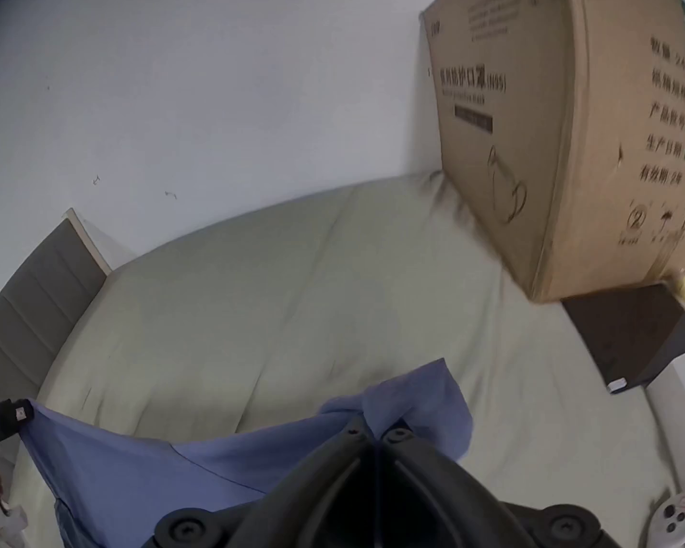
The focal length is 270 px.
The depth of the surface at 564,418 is 19.9 centimetres.
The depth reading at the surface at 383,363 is 32.5 centimetres.
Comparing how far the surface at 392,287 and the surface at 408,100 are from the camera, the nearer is the surface at 392,287.
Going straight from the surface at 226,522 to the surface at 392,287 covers 40.0 centimetres.
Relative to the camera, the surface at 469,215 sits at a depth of 55.1 centimetres.
